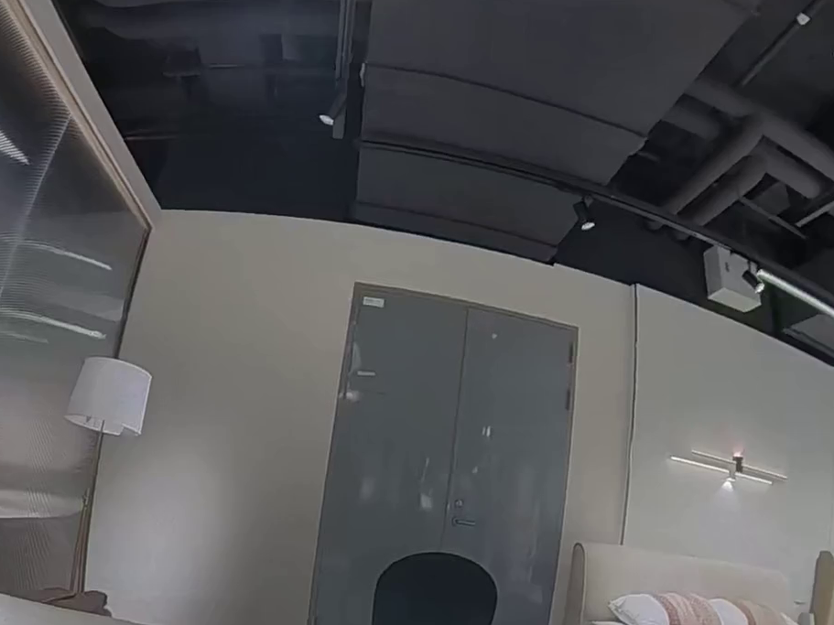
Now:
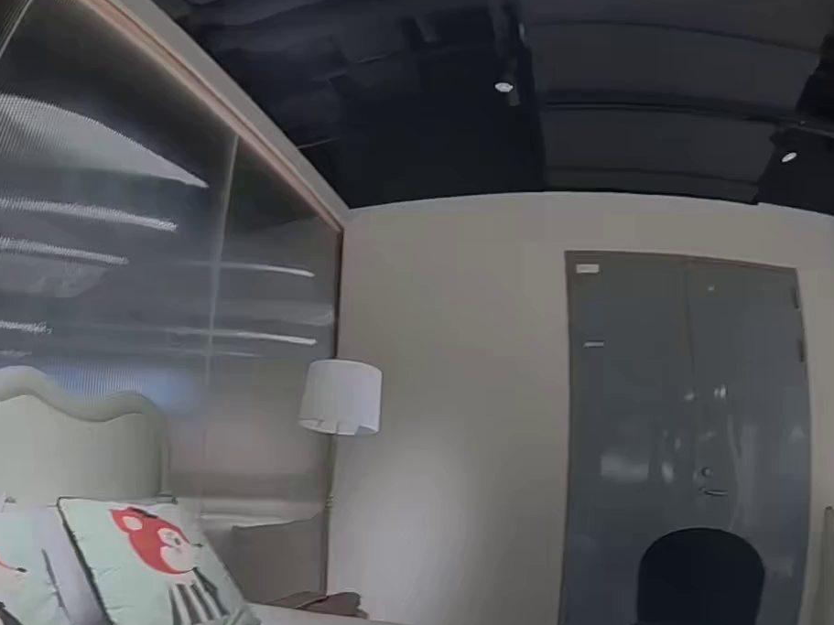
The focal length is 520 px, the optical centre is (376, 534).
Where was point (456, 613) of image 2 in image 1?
[199, 617]
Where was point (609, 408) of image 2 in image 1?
[371, 435]
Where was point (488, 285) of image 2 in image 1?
[275, 304]
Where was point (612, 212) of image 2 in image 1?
[411, 252]
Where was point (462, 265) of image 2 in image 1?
[255, 281]
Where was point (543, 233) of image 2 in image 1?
[337, 262]
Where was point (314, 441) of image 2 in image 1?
[81, 437]
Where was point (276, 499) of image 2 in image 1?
[37, 492]
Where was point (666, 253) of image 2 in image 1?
[453, 297]
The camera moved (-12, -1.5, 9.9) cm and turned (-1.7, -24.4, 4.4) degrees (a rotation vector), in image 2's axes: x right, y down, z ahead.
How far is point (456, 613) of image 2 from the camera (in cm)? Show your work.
Same point in image 1: (199, 617)
Lens distortion: small
Corrected for the turn = (199, 617) rotated by (1.7, 24.4, -4.4) degrees = (433, 602)
Shift in x = 433 − 456 = -23 px
Pixels from centre = 433 − 376 = 57 px
Depth = (focal length × move right − pixels from centre × move ahead) / shift = (520 × (-12) − 57 × 9.9) / (-23) = (-6240 − 564.3) / (-23) = -6804.3 / (-23) = 295.8 cm
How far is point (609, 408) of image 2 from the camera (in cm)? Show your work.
Same point in image 1: (371, 435)
Lens distortion: too large to triangulate
Depth by eye ≈ 260.0 cm
